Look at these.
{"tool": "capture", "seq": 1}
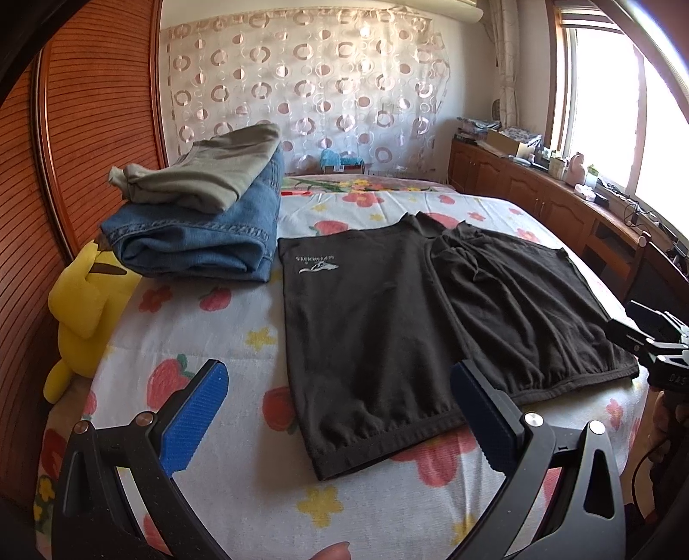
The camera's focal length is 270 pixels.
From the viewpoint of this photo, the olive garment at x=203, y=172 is 7 inches away.
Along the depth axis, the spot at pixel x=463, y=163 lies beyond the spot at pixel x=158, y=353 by 57 inches.
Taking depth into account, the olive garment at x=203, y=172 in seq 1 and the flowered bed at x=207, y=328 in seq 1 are 5 inches apart.
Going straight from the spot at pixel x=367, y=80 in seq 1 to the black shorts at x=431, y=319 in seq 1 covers 72 inches.
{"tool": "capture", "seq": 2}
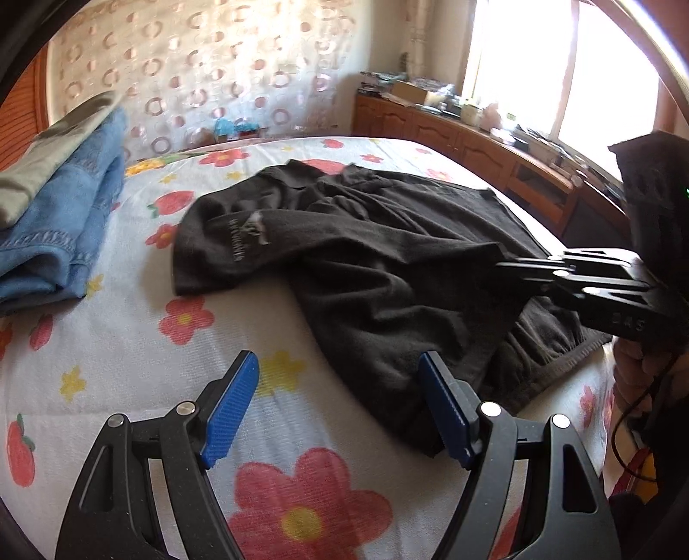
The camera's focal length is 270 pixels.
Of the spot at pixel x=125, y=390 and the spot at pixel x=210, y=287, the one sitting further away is the spot at pixel x=210, y=287.
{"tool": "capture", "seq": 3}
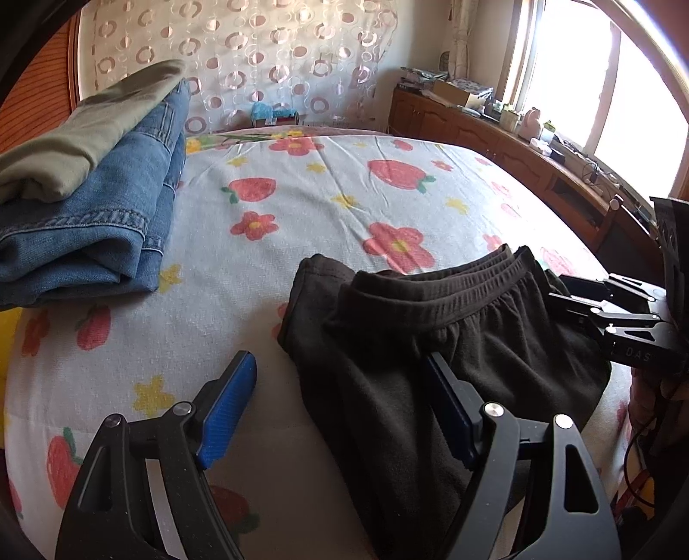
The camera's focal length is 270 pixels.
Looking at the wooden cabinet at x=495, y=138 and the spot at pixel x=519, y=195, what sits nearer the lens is the spot at pixel x=519, y=195.
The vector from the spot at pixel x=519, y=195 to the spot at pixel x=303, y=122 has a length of 65 inches.
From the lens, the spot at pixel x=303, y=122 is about 59 inches away.
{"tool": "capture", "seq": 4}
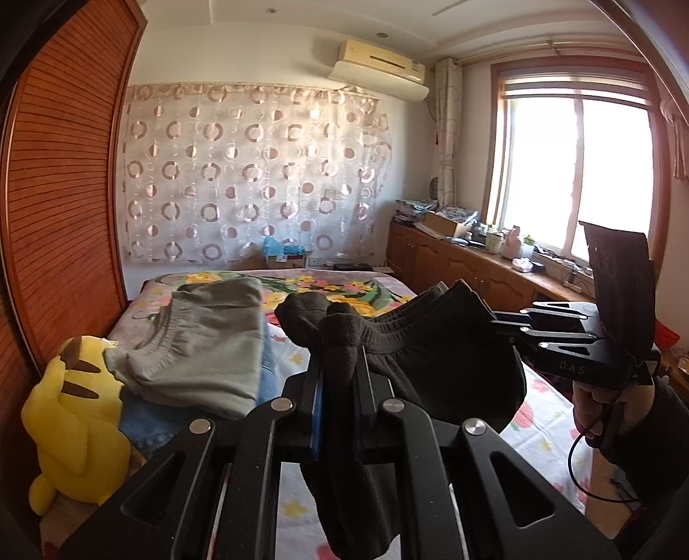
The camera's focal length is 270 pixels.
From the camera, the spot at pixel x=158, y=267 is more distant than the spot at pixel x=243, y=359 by 53 inches.
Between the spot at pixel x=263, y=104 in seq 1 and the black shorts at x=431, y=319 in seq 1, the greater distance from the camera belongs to the spot at pixel x=263, y=104 in seq 1.
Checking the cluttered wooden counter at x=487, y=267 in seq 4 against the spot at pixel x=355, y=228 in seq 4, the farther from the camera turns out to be the spot at pixel x=355, y=228 in seq 4.
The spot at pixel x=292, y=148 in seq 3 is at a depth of 10 inches.
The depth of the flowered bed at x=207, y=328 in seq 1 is 8 inches.
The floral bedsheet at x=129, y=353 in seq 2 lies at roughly 4 inches from the camera.
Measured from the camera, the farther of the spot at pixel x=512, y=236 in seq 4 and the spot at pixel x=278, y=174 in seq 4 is the spot at pixel x=278, y=174 in seq 4.
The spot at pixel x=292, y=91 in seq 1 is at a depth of 54 inches.
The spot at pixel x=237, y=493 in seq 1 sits 4 inches from the camera.
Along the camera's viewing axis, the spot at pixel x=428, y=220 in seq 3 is 8 inches out.
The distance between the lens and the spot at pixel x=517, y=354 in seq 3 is 5 inches.
